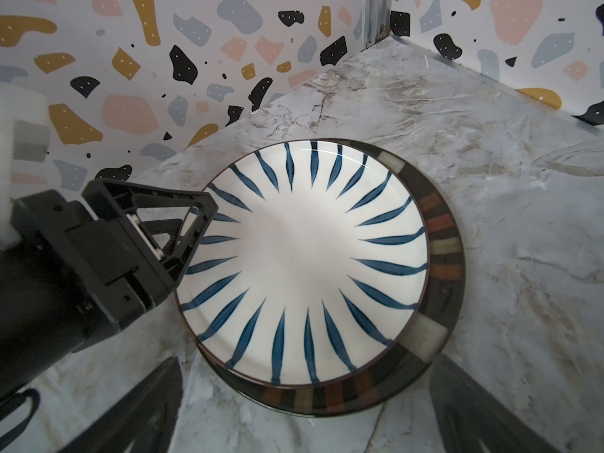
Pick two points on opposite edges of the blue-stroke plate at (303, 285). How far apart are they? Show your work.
Physical span ≈ 19.6 cm
Edges: (274, 386), (340, 144)
Span in the image = sqrt((340 - 274)^2 + (386 - 144)^2) = 251 px
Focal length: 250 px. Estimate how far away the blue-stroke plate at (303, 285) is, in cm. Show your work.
Depth = focal length * physical span / span in the image = 250 * 19.6 / 251 = 19.5 cm
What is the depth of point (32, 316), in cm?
10.7
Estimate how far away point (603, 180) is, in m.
0.23
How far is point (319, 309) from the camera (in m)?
0.19
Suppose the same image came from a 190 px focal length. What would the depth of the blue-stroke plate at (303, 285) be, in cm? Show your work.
Depth = focal length * physical span / span in the image = 190 * 19.6 / 251 = 14.8 cm
